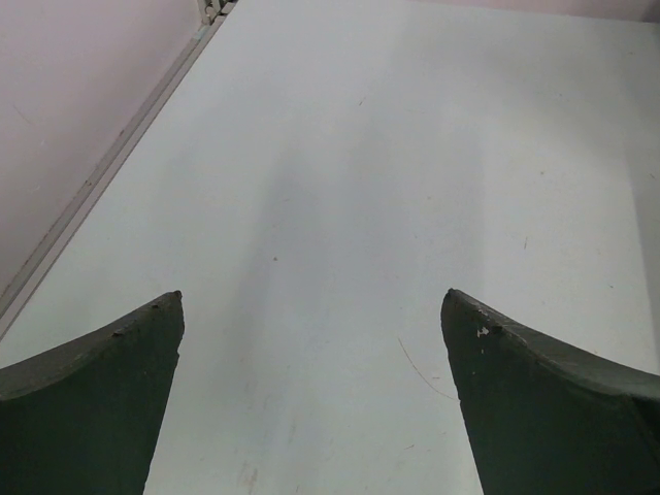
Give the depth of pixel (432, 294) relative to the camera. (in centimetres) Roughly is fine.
27 cm.
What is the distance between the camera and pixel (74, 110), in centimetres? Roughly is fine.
36 cm.
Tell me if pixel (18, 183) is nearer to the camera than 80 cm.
Yes.
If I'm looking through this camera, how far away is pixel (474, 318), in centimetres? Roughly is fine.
12 cm.
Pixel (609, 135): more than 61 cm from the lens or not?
No.
